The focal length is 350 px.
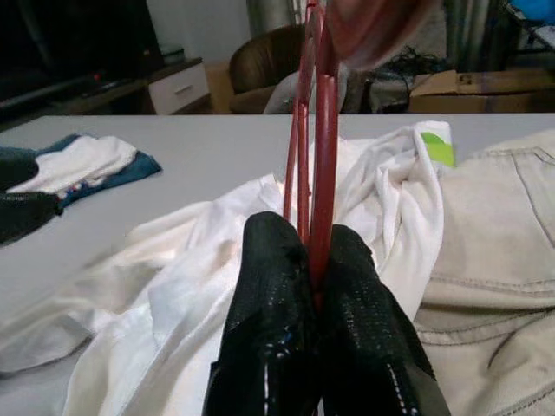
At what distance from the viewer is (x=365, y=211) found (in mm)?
247

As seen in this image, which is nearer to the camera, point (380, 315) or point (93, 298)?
point (380, 315)

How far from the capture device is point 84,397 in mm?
191

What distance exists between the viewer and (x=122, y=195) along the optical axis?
0.525 meters

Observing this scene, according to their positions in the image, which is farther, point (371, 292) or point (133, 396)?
point (133, 396)

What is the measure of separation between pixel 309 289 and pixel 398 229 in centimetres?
16.6

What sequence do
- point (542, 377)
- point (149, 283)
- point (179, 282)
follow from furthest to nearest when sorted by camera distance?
point (149, 283), point (179, 282), point (542, 377)

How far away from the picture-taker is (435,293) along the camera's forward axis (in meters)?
0.187

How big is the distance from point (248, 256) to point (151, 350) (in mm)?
165

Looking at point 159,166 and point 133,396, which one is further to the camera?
point 159,166

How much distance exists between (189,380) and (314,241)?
0.142 meters

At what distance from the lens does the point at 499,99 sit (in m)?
1.068

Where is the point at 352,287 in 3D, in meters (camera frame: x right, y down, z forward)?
(0.014, 0.015, 0.065)

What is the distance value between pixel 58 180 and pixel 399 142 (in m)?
0.487

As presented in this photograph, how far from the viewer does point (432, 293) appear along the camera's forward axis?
0.612 ft

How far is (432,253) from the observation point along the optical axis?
19.6cm

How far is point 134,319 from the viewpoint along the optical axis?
0.220 meters

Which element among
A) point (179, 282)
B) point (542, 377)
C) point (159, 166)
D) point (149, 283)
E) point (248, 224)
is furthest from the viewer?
point (159, 166)

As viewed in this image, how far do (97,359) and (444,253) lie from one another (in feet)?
0.693

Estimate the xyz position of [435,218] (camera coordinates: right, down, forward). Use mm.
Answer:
(99, 8, 217)

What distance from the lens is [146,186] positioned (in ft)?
1.758

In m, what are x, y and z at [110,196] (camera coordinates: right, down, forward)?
(-0.249, -0.014, 0.529)

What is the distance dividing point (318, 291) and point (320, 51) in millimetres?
47
